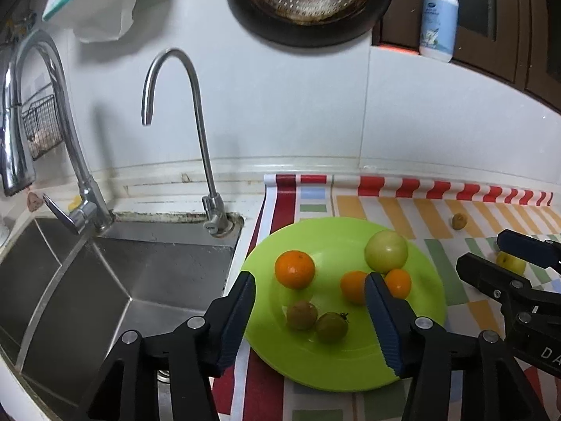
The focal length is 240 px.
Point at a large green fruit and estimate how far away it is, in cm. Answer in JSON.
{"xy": [387, 249], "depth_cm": 24.3}
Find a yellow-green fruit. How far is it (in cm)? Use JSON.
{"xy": [511, 261], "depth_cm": 22.9}
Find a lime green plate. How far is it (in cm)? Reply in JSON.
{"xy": [352, 363], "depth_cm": 17.5}
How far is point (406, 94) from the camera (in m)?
0.318
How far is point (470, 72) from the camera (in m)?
0.281
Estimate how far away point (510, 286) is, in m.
0.089
